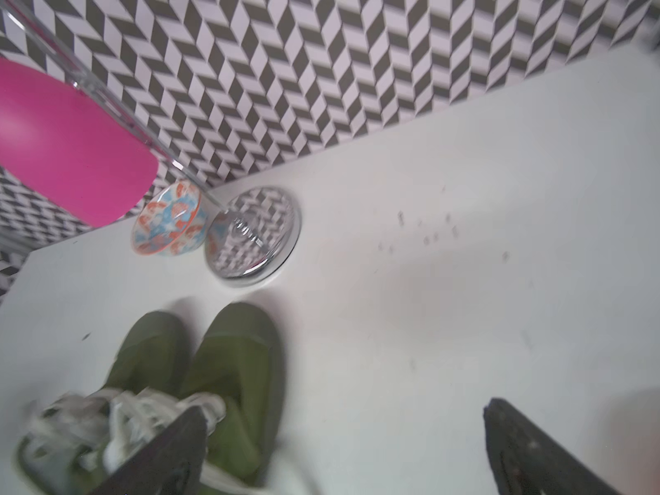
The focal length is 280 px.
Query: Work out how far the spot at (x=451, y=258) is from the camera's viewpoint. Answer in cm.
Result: 29.3 cm.
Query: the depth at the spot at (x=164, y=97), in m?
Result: 0.385 m.
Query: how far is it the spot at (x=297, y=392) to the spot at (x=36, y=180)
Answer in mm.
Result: 268 mm.
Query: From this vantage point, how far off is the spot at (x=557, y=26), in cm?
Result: 35.7 cm.
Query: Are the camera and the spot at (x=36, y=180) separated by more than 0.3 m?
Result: No.
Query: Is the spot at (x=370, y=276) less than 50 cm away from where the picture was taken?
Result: Yes.
